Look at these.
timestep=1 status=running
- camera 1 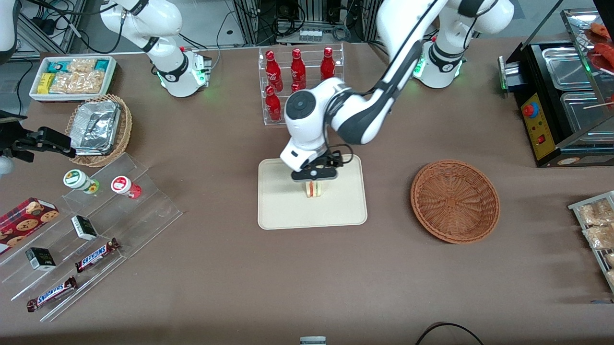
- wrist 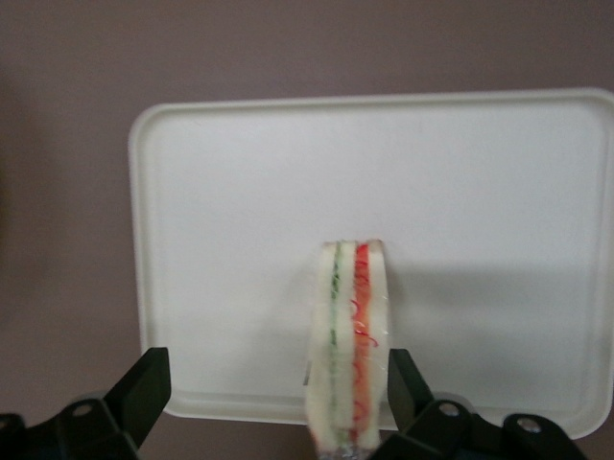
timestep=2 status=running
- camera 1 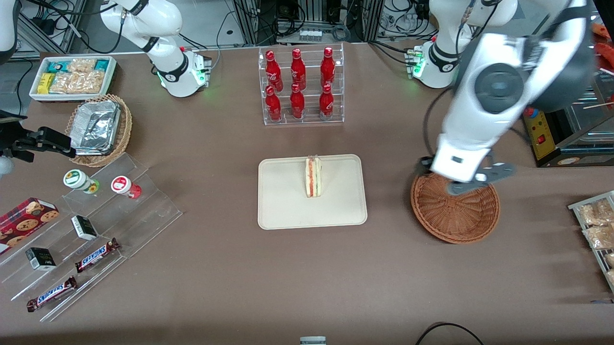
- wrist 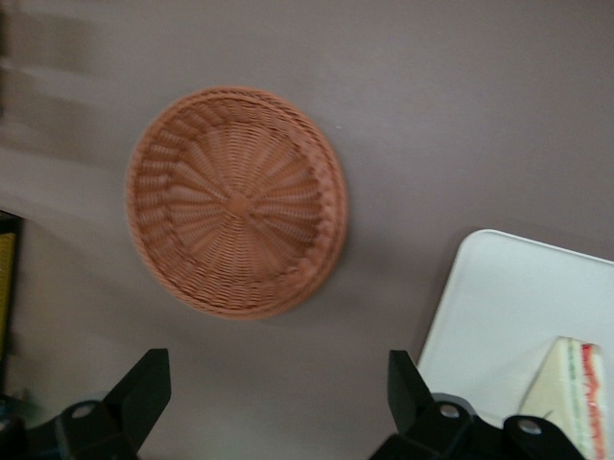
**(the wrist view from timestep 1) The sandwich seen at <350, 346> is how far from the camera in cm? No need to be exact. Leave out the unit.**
24

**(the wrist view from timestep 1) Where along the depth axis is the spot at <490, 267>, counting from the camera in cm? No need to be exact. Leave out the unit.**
29

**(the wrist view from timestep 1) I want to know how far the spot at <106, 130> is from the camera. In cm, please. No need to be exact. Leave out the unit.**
32

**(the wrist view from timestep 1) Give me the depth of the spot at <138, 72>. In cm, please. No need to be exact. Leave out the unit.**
31

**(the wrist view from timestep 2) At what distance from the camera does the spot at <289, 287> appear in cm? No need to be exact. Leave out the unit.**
49

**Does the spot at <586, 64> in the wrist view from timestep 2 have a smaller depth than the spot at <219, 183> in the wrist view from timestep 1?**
no

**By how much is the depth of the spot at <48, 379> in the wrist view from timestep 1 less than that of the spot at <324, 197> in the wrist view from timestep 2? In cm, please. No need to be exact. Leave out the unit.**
12

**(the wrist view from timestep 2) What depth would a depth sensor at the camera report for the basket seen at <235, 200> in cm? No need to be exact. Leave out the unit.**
50

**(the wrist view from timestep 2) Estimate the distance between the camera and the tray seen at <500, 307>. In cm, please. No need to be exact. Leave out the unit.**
48

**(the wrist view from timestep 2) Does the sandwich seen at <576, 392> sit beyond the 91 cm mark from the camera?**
no

